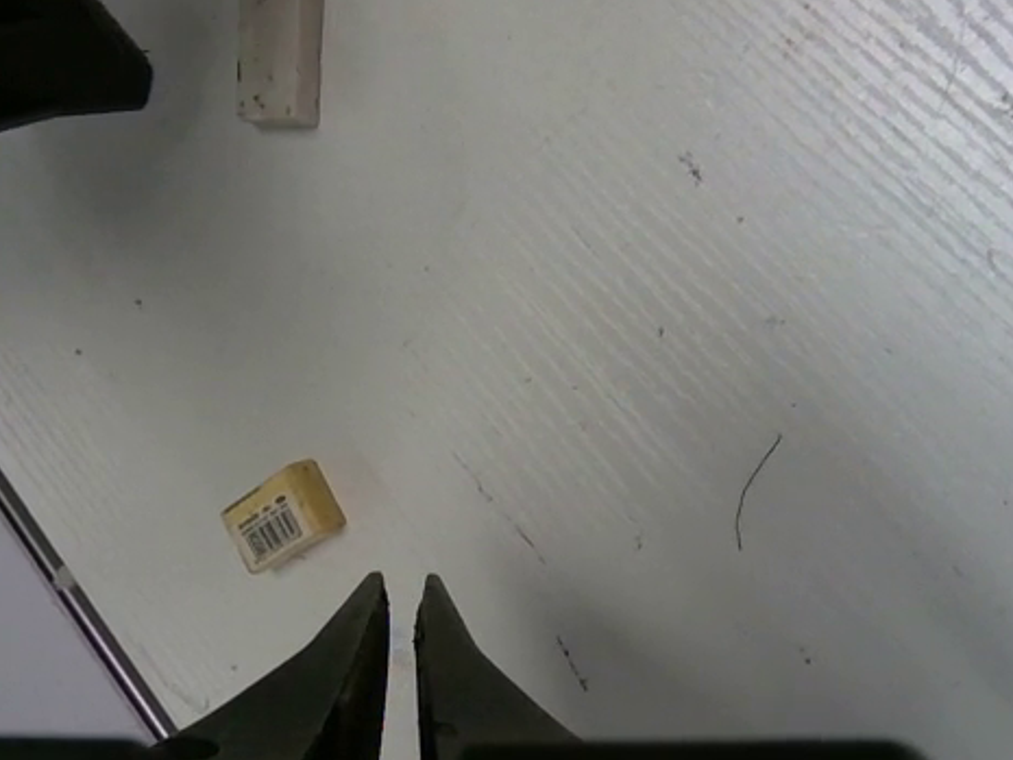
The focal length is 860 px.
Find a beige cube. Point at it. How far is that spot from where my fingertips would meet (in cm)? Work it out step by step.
Where the fingertips would meet: pixel (402, 593), depth ≈ 14.9 cm
Beige cube: pixel (277, 512), depth ≈ 25.0 cm
Ahead = object depth - fingertip depth = 25.0 - 14.9 = 10.1 cm
Right of the fingertips ≈ -4.1 cm
Down from the fingertips ≈ -1.2 cm
Total distance = √(ahead² + right² + down²) = √(10.1² + (-4.1)² + (-1.2)²) = 11.0 cm
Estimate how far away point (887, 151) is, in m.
0.17
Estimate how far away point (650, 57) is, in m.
0.19
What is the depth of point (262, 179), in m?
0.25
